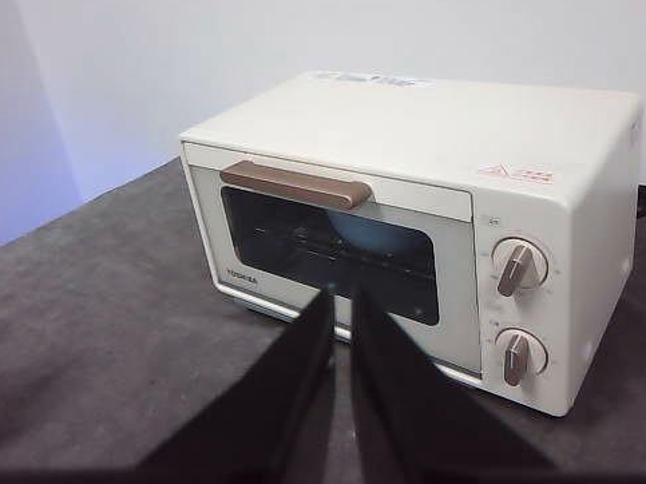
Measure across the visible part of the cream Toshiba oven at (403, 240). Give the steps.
Physical span ~ 40.0 cm
Edge pixels: (200, 227), (631, 256)
Span in pixels = sqrt((631 - 200)**2 + (256 - 227)**2) = 432 px
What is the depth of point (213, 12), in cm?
98.0
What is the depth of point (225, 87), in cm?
103.8
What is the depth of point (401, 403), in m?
0.08
